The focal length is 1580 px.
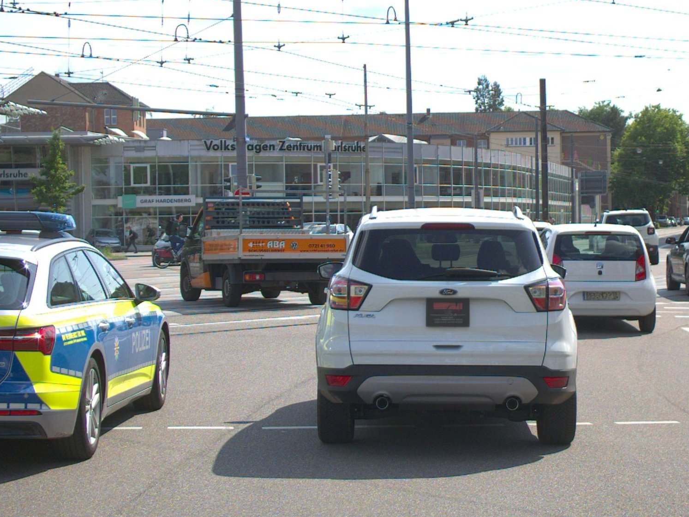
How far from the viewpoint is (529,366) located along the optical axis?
10.1 metres

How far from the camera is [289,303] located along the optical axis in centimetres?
2881

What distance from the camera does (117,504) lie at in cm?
873

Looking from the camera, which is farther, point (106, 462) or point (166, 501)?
point (106, 462)

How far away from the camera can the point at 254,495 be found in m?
9.09

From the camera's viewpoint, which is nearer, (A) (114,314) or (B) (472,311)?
(B) (472,311)

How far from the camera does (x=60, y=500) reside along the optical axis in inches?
350

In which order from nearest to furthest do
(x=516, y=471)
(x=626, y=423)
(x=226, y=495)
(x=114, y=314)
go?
(x=226, y=495), (x=516, y=471), (x=114, y=314), (x=626, y=423)

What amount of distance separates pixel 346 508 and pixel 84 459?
1865 millimetres

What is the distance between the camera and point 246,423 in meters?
12.5

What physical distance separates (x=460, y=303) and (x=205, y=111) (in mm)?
47583

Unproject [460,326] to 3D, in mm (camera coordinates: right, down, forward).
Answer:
(746, 433, 10158)

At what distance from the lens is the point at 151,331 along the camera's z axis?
1207 centimetres

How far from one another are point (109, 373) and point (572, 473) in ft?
10.2

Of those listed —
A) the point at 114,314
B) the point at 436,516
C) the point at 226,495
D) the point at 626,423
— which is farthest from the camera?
the point at 626,423

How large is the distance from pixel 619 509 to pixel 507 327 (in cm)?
182

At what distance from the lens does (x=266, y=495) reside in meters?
9.11

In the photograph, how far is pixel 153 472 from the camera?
9.55 m

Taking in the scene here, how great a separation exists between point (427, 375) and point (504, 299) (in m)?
0.69

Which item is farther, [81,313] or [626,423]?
[626,423]

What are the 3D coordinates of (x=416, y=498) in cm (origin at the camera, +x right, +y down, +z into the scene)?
(42, 137, 910)

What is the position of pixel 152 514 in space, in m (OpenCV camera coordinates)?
(-1.03, 1.36, 8.51)

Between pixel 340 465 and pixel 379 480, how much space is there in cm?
56
